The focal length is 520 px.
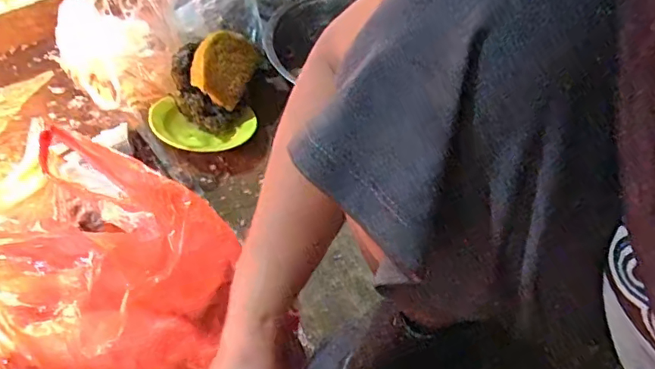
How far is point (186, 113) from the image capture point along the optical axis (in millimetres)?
700

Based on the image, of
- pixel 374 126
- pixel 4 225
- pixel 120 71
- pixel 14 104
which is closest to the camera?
pixel 374 126

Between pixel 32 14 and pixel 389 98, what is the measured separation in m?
0.803

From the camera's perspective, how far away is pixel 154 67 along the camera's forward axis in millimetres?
688

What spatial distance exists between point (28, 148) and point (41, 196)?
0.191 meters

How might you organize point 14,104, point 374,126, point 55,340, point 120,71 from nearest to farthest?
1. point 374,126
2. point 55,340
3. point 120,71
4. point 14,104

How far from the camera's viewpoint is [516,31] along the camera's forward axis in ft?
0.593

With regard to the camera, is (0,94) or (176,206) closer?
(176,206)

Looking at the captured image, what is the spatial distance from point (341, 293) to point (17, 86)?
0.585m

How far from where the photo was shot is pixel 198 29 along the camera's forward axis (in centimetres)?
75.6

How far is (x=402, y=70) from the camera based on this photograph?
201 millimetres

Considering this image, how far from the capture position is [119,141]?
0.700 meters

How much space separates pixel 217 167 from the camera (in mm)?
689

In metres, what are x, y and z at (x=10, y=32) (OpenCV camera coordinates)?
(-0.489, -0.235, 0.779)

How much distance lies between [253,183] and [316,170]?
1.576 ft

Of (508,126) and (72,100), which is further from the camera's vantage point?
(72,100)

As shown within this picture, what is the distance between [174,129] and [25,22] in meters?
0.333

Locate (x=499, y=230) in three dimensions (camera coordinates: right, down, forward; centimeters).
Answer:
(6.9, 1.9, 21.3)

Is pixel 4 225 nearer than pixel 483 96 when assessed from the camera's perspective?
No

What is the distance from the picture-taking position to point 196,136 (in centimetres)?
69.1

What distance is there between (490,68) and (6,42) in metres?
0.840

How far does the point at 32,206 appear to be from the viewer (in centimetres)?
54.4

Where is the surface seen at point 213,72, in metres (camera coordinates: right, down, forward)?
(-0.150, -0.147, 0.678)
